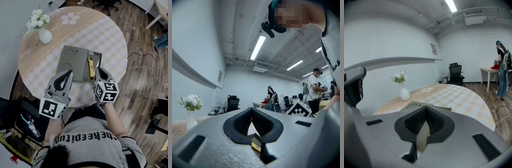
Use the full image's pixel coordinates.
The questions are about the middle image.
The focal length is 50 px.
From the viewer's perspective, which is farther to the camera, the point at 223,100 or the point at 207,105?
the point at 223,100

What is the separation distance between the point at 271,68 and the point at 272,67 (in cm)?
10.2

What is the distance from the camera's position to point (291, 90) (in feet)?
15.51

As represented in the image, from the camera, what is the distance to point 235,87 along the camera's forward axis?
2884mm

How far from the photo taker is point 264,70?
135.32 inches

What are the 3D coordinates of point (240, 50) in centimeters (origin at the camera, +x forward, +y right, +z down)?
(220.4, -80.8, -177.8)

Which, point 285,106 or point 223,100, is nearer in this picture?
point 223,100

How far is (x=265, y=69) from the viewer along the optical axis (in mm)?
3264

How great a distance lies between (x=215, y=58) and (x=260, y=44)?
1.71 m

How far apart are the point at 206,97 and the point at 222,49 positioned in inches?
82.30

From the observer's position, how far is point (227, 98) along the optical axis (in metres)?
2.54

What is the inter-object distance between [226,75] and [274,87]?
3.68m

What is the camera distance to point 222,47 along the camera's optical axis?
163.5cm

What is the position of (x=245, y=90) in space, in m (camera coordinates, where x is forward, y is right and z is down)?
(3.067, -0.696, 0.390)

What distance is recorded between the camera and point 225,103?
2.42 metres

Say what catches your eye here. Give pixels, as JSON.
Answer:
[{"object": "yellow cutter", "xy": [256, 147]}]

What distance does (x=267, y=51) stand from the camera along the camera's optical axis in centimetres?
254.1

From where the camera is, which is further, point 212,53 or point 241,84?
point 241,84
